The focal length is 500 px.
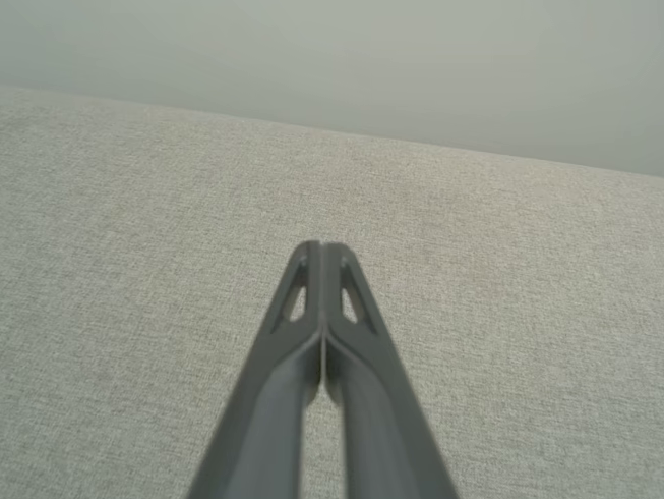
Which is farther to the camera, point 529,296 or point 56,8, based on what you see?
point 56,8

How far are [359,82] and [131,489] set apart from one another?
527 millimetres

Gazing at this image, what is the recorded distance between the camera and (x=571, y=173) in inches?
17.23

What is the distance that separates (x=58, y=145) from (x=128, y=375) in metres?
0.23

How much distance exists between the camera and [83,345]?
24.5cm

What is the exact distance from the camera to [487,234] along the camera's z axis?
0.35 meters

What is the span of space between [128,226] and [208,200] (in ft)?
0.19

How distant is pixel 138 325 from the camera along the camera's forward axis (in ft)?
0.84

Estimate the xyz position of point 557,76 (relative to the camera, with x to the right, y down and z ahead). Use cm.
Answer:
(25.7, -19.7, 56.9)

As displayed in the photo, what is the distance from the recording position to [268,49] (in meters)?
0.61

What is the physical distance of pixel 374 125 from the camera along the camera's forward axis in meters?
0.65

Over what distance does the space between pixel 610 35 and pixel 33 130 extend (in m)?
0.58

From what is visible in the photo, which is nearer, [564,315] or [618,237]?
[564,315]

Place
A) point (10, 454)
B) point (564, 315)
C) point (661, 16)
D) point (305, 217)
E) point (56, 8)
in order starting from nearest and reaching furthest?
1. point (10, 454)
2. point (564, 315)
3. point (305, 217)
4. point (661, 16)
5. point (56, 8)

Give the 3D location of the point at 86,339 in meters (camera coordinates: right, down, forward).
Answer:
(-0.123, 0.045, 0.248)

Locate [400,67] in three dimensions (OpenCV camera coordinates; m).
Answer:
(0.082, -0.220, 0.596)

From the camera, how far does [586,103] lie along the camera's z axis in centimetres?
58.2

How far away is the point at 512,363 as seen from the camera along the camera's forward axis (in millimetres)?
266

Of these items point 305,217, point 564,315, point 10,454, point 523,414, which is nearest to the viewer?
point 10,454

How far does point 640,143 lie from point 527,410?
49.4 centimetres

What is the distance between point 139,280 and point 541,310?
0.752ft

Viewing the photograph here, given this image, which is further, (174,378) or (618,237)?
(618,237)

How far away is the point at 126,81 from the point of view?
685mm
